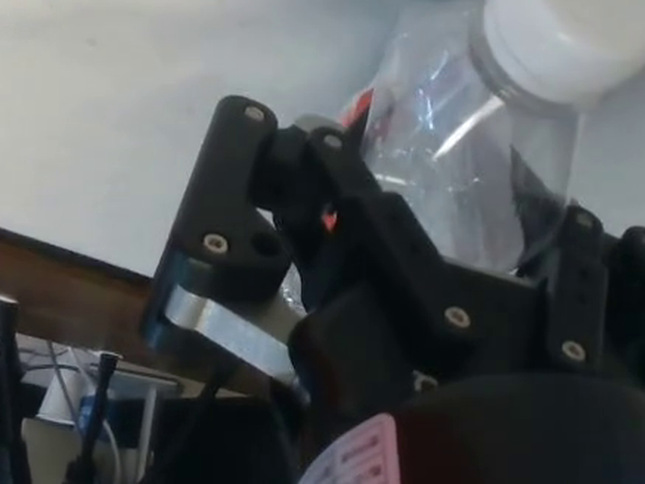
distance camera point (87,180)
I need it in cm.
47.1
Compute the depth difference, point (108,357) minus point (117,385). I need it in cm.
-32.3
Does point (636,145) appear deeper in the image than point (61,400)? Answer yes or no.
No.
